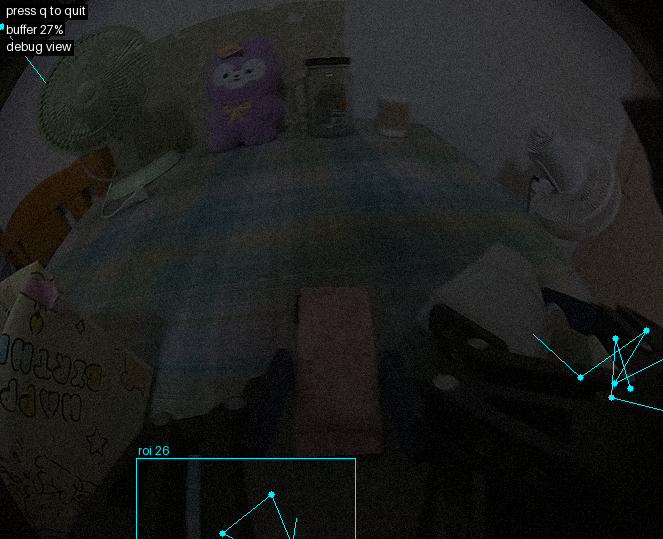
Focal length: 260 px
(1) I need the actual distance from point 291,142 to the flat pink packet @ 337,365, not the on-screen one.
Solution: 14.2 in
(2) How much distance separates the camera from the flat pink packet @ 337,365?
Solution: 4.6 in
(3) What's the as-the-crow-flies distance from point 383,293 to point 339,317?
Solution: 1.4 in
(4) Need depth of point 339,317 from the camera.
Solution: 5.3 in
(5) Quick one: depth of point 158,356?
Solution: 5.1 in
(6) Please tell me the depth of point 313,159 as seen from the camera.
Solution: 11.7 in
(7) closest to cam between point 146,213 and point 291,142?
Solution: point 146,213
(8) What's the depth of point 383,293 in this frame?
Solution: 6.1 in
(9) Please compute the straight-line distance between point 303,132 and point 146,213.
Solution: 11.6 in
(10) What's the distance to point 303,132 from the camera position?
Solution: 15.4 in
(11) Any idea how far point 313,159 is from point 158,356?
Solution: 11.1 in
